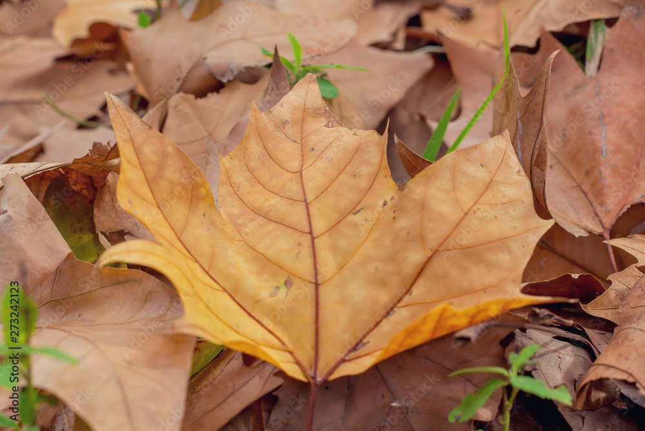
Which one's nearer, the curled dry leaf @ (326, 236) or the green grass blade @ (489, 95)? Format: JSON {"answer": "curled dry leaf"}
